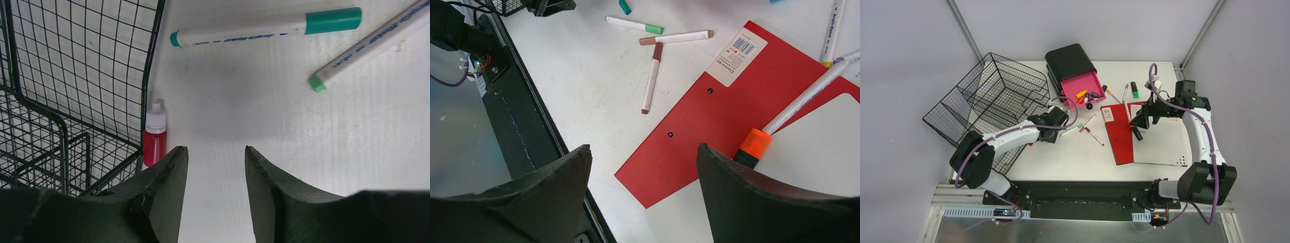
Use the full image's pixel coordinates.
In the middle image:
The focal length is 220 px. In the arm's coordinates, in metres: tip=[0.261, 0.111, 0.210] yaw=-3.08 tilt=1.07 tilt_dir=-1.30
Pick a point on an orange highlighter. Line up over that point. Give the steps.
Orange highlighter: pixel (754, 144)
Spot straight below the gripper: (691, 153)
Offset right in the picture ≈ 0.083 m
Offset up in the picture ≈ 0.009 m
Picture right, in the arm's axes = (cos(yaw), sin(yaw)) = (cos(-3.08), sin(-3.08)) = (-0.998, -0.062)
Picture up, in the arm's axes = (-sin(yaw), cos(yaw)) = (0.062, -0.998)
Move = offset right × picture right + offset up × picture up = 0.083 × (-0.998, -0.062) + 0.009 × (0.062, -0.998) = (-0.082, -0.014) m
New position = tip + move = (0.261, 0.111) + (-0.082, -0.014) = (0.179, 0.097) m
Distance to move = √((-0.082)² + (-0.014)²) = 0.083 m
Lined up to begin with (within 0.02 m)? 0.083 ≥ 0.02, so no
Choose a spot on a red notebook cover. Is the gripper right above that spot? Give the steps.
Red notebook cover: pixel (704, 121)
Spot straight below the gripper: (691, 153)
Offset right in the picture ≈ 0.020 m
Offset up in the picture ≈ 0.044 m
Picture right, in the arm's axes = (cos(yaw), sin(yaw)) = (cos(-3.08), sin(-3.08)) = (-0.998, -0.062)
Picture up, in the arm's axes = (-sin(yaw), cos(yaw)) = (0.062, -0.998)
Move = offset right × picture right + offset up × picture up = 0.020 × (-0.998, -0.062) + 0.044 × (0.062, -0.998) = (-0.017, -0.045) m
New position = tip + move = (0.261, 0.111) + (-0.017, -0.045) = (0.244, 0.066) m
Distance to move = √((-0.017)² + (-0.045)²) = 0.048 m
Lined up (within 0.02 m)? 0.048 ≥ 0.02, so no
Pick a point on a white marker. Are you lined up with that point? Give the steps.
White marker: pixel (805, 96)
Spot straight below the gripper: (691, 153)
Offset right in the picture ≈ 0.144 m
Offset up in the picture ≈ 0.067 m
Picture right, in the arm's axes = (cos(yaw), sin(yaw)) = (cos(-3.08), sin(-3.08)) = (-0.998, -0.062)
Picture up, in the arm's axes = (-sin(yaw), cos(yaw)) = (0.062, -0.998)
Move = offset right × picture right + offset up × picture up = 0.144 × (-0.998, -0.062) + 0.067 × (0.062, -0.998) = (-0.140, -0.076) m
New position = tip + move = (0.261, 0.111) + (-0.140, -0.076) = (0.121, 0.035) m
Distance to move = √((-0.140)² + (-0.076)²) = 0.159 m
Lined up (within 0.02 m)? 0.159 ≥ 0.02, so no
